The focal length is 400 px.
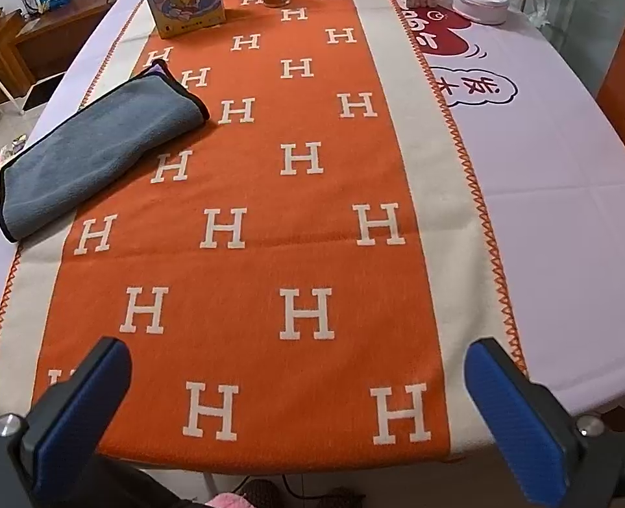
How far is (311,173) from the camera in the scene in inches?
16.14

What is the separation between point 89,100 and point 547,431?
66.9 centimetres

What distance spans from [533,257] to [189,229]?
34.1 centimetres

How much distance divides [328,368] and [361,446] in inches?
2.73

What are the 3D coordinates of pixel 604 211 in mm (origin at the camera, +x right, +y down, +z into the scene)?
(335, -42, 362)

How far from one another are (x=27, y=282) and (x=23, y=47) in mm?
2417

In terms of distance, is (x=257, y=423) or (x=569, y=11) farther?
(x=569, y=11)

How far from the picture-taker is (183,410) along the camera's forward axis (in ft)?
0.98

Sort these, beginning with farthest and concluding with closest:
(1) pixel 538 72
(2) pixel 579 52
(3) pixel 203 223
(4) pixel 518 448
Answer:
(2) pixel 579 52, (1) pixel 538 72, (3) pixel 203 223, (4) pixel 518 448

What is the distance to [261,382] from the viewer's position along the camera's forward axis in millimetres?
308

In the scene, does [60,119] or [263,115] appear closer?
[263,115]

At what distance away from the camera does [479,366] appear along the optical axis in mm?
106

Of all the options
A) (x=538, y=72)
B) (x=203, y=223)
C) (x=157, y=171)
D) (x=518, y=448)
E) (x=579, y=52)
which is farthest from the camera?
(x=579, y=52)

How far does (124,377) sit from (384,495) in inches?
39.68

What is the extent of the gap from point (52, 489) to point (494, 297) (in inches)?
13.55

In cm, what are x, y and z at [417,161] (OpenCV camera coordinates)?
(11.4, -9.8, 41.0)

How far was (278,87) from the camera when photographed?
1.600 feet

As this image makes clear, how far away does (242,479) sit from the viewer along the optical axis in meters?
0.91

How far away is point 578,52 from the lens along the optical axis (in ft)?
2.03

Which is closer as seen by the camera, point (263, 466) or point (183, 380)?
point (263, 466)

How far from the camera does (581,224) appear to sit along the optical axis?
0.36 meters

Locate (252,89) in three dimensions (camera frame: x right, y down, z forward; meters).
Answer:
(-0.080, -0.219, 0.492)

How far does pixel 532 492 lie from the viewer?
0.07 meters
